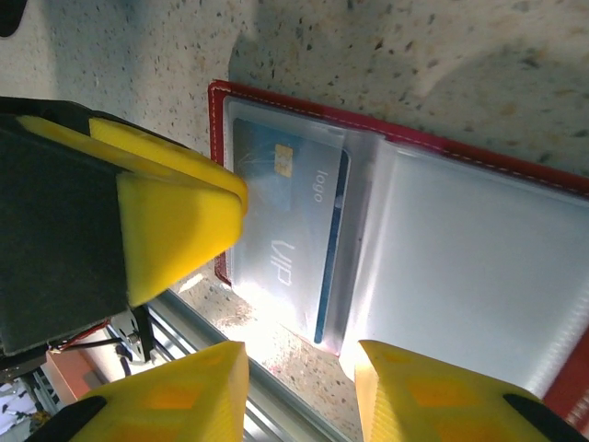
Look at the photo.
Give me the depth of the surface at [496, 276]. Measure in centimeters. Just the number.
9.4
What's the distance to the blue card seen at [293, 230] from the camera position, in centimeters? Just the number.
14.0
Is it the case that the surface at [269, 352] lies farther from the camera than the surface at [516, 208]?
Yep.
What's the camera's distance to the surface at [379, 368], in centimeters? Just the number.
7.3
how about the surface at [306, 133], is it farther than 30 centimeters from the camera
Nope.
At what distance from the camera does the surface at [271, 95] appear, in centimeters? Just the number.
13.6
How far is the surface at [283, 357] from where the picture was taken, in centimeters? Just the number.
19.5
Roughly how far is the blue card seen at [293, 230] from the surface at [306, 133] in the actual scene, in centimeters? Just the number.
3.9
